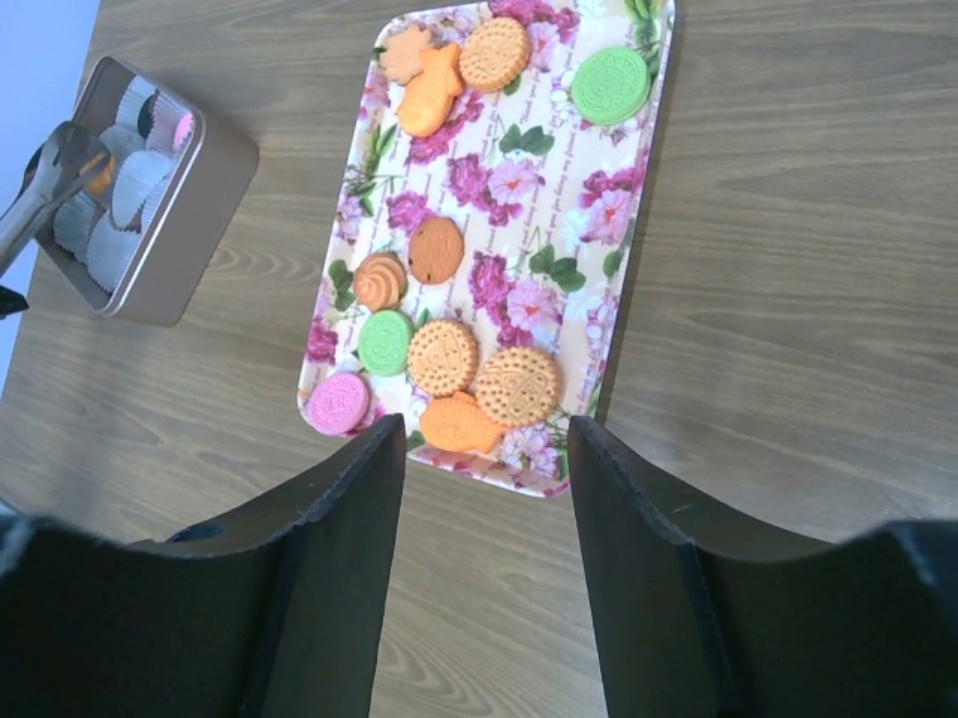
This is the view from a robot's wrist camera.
<question>Compared with the green cookie at <609, 86>, does the pink cookie at <340, 400> have more room between it and the photo's top edge?</question>
<answer>yes</answer>
<question>Would nudging the green cookie at <609, 86> leftward in the camera's view give it more room from the pink cookie at <340, 400>?</question>
<answer>no</answer>
<question>If an outpainting tool extended the scene outward past the green cookie at <609, 86>, away from the pink cookie at <340, 400>, which border would grow, left or right?</question>
<answer>right</answer>
